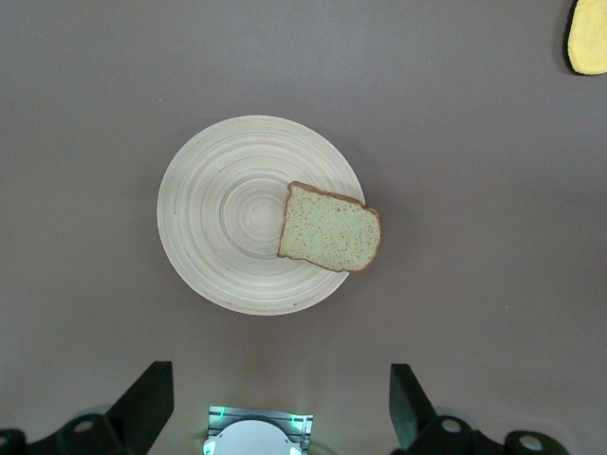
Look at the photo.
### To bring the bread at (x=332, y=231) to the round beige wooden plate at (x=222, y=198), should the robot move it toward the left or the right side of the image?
left

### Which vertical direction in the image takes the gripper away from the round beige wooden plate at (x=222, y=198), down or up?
down

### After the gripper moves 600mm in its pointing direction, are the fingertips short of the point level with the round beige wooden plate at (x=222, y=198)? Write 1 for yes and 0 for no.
0

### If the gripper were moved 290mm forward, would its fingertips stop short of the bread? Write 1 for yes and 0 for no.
1

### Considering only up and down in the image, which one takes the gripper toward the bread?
up

